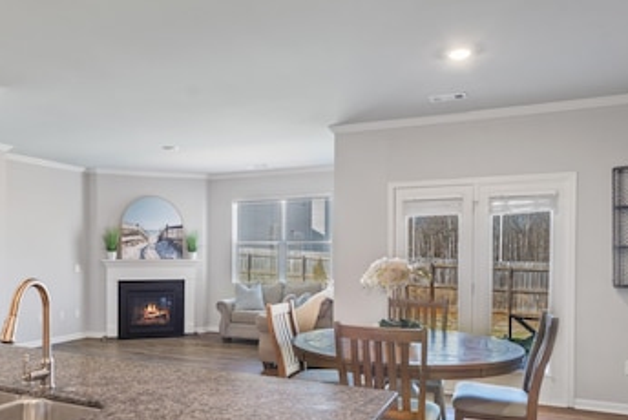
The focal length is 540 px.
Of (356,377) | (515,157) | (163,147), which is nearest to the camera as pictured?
(356,377)

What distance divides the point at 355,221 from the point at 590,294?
2053mm

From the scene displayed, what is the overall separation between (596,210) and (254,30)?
319cm

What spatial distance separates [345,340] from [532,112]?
3.03m

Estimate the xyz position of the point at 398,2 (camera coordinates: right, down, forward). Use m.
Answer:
(0.41, -1.02, 2.86)

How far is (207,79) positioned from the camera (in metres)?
3.94

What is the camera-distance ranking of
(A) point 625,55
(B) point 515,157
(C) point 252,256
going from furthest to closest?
(C) point 252,256, (B) point 515,157, (A) point 625,55

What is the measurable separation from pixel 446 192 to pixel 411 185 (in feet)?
1.03

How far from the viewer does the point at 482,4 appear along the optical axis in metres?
2.92

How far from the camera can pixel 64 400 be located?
154 cm

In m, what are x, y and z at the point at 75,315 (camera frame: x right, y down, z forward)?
(-3.53, 1.56, 7.59)

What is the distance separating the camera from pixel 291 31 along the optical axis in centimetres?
317

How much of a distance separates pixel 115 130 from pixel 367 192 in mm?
2614

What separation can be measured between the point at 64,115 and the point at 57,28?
2020 mm

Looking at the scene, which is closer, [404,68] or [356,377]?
[356,377]

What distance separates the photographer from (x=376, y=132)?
5306 millimetres

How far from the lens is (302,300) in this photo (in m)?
6.90

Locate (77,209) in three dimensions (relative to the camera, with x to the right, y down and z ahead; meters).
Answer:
(-3.53, 0.00, 7.77)

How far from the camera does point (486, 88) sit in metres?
4.32

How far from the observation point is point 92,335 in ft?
25.4

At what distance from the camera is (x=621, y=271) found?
453cm

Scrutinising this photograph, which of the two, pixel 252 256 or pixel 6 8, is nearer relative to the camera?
pixel 6 8

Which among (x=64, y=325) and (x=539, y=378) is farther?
(x=64, y=325)
